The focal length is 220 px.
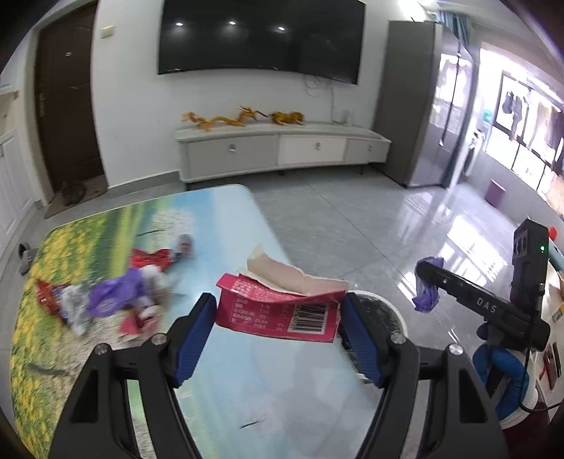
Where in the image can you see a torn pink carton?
[282,310]

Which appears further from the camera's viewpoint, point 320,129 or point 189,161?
point 320,129

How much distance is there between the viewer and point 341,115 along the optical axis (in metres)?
1.71

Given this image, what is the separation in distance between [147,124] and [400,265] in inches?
70.78

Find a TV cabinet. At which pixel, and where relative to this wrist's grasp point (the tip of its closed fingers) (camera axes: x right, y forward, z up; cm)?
(278, 148), offset (-0.6, 125.4, 64.6)

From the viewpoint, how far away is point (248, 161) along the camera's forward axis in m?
1.35

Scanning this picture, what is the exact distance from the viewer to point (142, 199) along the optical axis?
1.29m

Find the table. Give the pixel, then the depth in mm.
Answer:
(246, 388), 196 mm

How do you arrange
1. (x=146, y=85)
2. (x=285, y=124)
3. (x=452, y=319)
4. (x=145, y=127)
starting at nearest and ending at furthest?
1. (x=452, y=319)
2. (x=146, y=85)
3. (x=145, y=127)
4. (x=285, y=124)

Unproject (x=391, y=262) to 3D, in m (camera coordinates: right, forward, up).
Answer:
(0.601, 1.045, -0.131)

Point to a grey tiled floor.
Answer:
(369, 219)

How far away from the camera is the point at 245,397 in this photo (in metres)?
0.19

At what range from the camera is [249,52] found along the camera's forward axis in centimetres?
103.5

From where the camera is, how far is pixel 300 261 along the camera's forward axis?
1000 mm

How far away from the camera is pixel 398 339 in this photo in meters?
0.07

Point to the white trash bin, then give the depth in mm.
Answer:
(385, 302), 532 mm

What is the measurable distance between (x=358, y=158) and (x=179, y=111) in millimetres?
1491

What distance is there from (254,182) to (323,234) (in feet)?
2.27

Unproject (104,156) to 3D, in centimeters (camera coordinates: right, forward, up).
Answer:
(-125.2, 109.2, 58.2)

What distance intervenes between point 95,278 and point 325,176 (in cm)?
176.4

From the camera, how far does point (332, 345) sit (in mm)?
244

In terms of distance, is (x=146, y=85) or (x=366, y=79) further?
(x=366, y=79)
